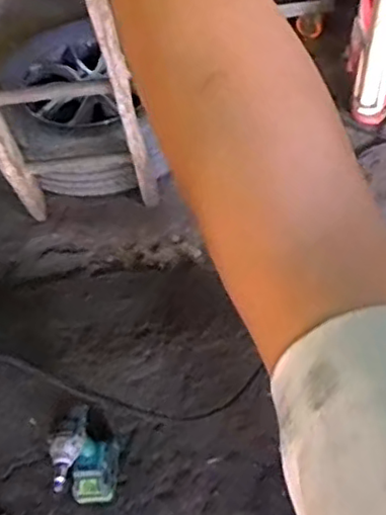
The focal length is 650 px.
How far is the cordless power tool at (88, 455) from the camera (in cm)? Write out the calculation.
Opposite edges: (84, 405), (84, 505)
Real size across the line of sight ≈ 21.2 cm
Size in pixels = 505 − 405 = 100 px
Depth = focal length × real size ÷ size in pixels = 650 × 21.2 ÷ 100 = 137.8 cm
